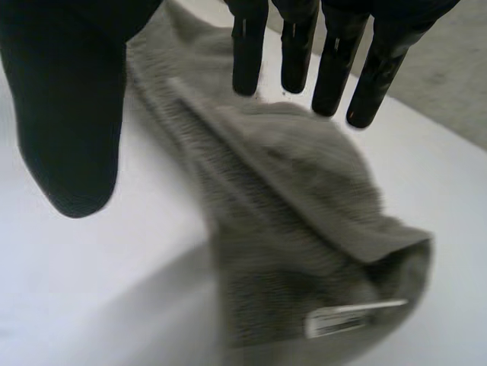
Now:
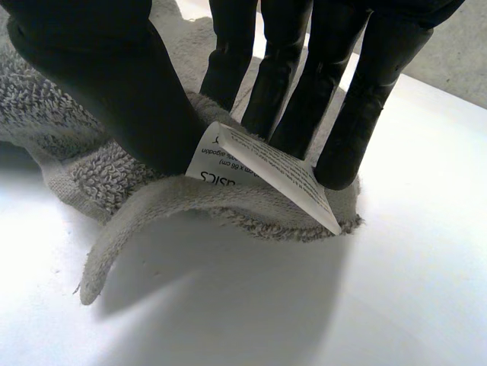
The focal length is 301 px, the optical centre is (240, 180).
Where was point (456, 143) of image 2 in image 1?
out of view
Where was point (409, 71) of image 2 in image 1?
[472, 138]
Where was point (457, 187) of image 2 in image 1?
out of view
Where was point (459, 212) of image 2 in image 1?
out of view
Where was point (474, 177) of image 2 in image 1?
out of view
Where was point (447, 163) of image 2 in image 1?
out of view
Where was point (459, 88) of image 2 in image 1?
out of view
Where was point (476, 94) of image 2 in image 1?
out of view
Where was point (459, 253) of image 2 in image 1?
out of view
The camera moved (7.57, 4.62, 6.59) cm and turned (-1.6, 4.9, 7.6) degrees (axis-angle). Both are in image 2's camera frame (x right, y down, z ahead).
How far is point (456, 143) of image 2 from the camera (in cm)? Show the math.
Same point in image 1: out of view, so can't triangulate
Depth by eye ≈ 42.0 cm
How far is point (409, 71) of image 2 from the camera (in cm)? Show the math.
Same point in image 1: (472, 138)
Lens distortion: small
Without the rotation = (472, 138) rotated by (1.6, -4.9, -7.6) degrees = (427, 105)
Disparity in y = 105 − 71 = 34 px
Pixels from centre = 105 − 180 = -75 px
Depth = (focal length × move down − pixels from centre × move ahead) / disparity = (301 × 4.62 − (-75) × 6.59) / 34 = (1390.62 − (-494.25)) / 34 = 1884.87 / 34 = 55.4 cm
